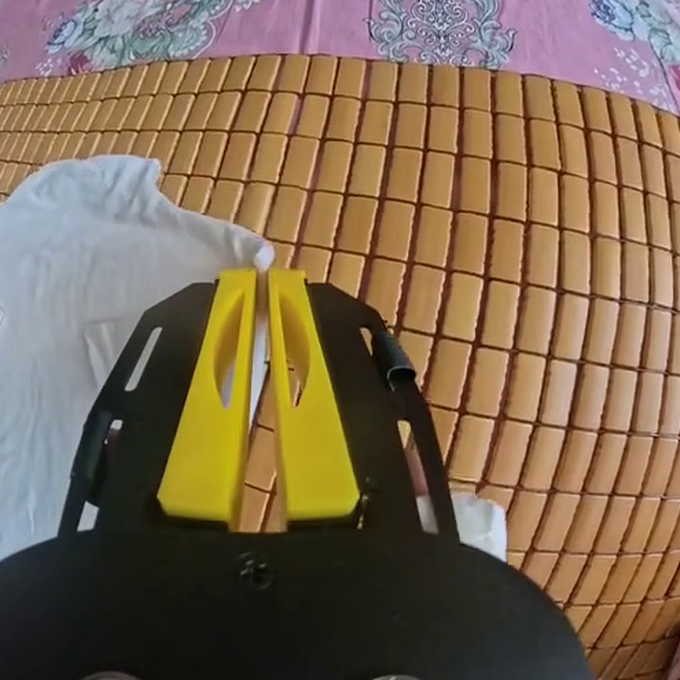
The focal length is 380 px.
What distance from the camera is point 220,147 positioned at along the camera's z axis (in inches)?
10.31

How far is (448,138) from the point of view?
0.801 feet

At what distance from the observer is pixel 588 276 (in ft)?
0.75

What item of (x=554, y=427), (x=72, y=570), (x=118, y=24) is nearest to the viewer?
(x=72, y=570)

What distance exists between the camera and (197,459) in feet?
0.22

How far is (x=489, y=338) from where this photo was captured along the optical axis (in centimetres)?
23.4

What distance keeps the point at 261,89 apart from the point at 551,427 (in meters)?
0.32

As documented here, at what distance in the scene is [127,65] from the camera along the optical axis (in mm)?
289

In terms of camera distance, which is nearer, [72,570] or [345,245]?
[72,570]

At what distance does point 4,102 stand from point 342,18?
452mm

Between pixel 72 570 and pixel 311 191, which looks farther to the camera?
pixel 311 191

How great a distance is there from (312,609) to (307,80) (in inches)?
12.67

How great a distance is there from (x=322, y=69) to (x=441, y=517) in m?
0.31

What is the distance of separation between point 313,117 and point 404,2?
153mm

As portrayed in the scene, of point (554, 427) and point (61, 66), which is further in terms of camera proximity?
point (61, 66)

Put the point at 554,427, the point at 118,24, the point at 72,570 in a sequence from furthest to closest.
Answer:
the point at 118,24 → the point at 554,427 → the point at 72,570

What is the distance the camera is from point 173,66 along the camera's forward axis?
278mm

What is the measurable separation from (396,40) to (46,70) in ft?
1.41

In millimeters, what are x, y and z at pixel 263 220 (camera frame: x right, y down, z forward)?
(-53, -83, 256)

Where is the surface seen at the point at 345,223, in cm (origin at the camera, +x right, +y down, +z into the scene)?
(0.5, -7.6, 24.8)

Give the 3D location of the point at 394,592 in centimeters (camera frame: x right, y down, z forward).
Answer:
(0.9, 3.6, 5.0)

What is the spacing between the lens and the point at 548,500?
0.740 ft

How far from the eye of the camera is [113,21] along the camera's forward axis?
0.30 meters
